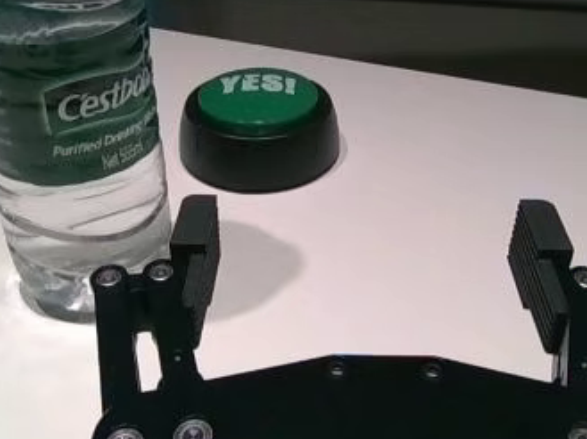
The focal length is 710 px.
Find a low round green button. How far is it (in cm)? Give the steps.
Position in the image: (264, 125)
Opposite edges: (179, 131), (339, 131)
Size in the image = 339 − 179 = 160 px
Real size ≈ 8.3 cm
Depth = focal length × real size ÷ size in the image = 710 × 8.3 ÷ 160 = 36.8 cm
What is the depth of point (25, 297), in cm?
28.7
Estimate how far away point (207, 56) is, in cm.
49.5
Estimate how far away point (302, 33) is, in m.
0.86
